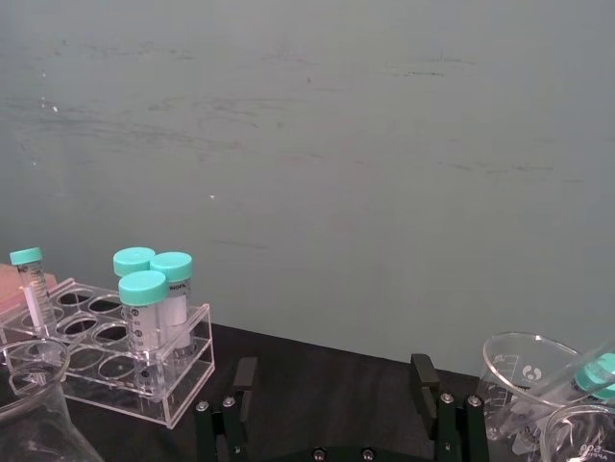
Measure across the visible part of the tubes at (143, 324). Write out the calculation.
Physical size: about 9.9 cm
Opposite edges: (143, 271), (143, 389)
Size in the image = 389 - 271 = 118 px
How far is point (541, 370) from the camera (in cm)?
29.6
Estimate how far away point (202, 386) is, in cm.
35.7
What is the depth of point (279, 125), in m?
0.635
